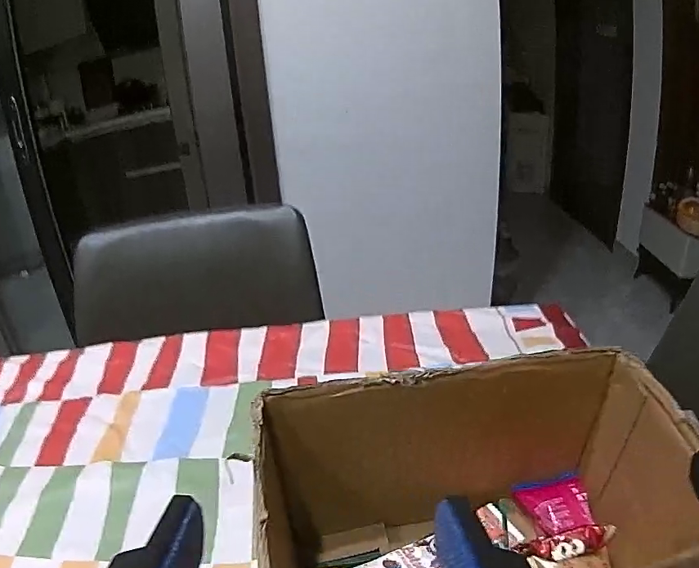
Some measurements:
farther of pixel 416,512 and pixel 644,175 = Pixel 644,175.
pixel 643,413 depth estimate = 0.26 meters.
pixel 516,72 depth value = 3.33 meters.
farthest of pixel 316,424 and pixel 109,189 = Pixel 109,189.
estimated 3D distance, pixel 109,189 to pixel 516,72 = 2.98 meters.
